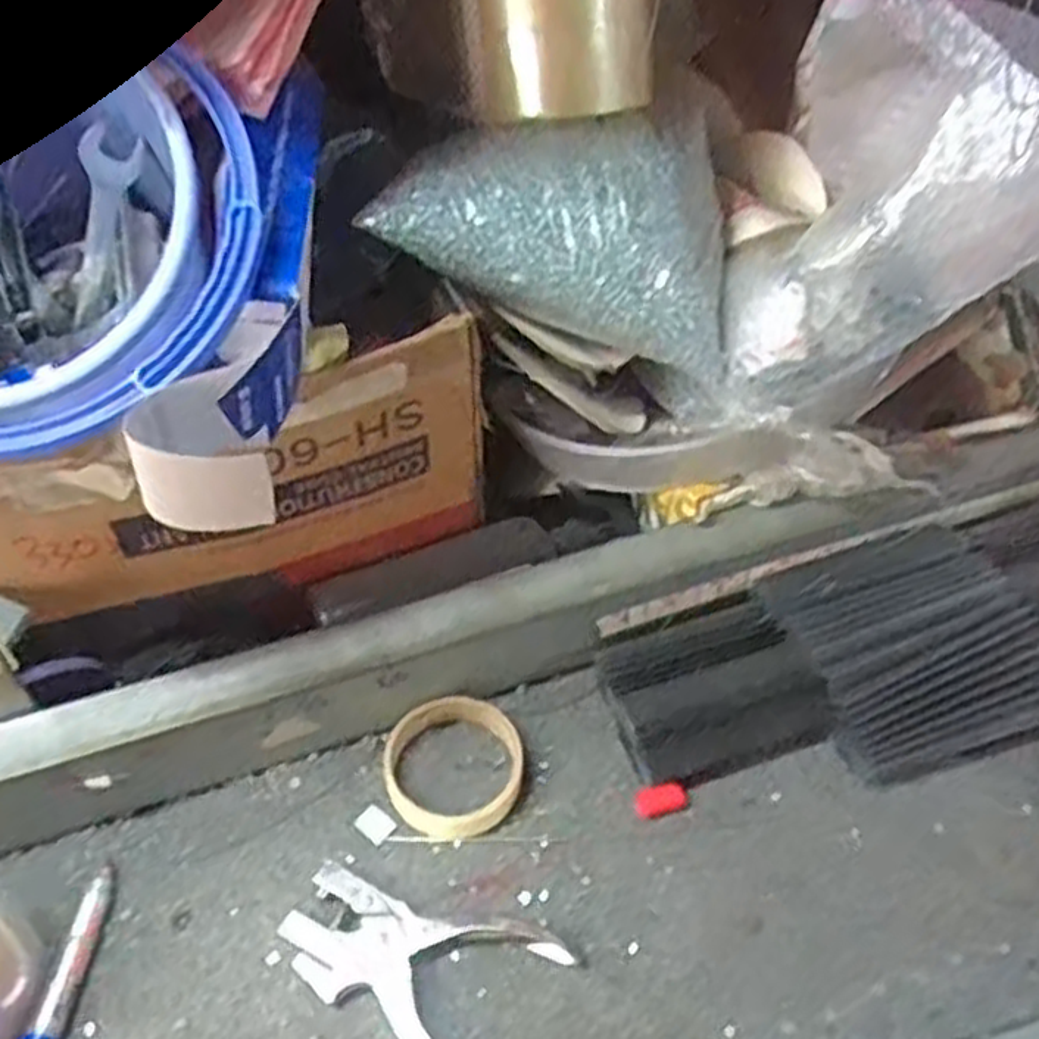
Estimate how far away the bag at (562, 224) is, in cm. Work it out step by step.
Edges: (357, 214), (722, 358)
Physical size ≈ 24.3 cm
Apparent size = √((722 − 357)² + (358 − 214)²) = 392 px
Focal length ≈ 1000 px
Depth = focal length × physical size ÷ apparent size = 1000 × 24.3 ÷ 392 = 62.0 cm
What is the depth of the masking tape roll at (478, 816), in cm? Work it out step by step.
Edges: (454, 695), (454, 842)
Physical size ≈ 9.3 cm
Apparent size = 842 − 695 = 147 px
Depth = focal length × physical size ÷ apparent size = 1000 × 9.3 ÷ 147 = 63.3 cm
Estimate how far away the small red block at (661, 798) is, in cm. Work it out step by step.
Edges: (634, 807), (688, 795)
Physical size ≈ 3.5 cm
Apparent size = √((688 − 634)² + (807 − 795)²) = 55 px
Depth = focal length × physical size ÷ apparent size = 1000 × 3.5 ÷ 55 = 63.6 cm
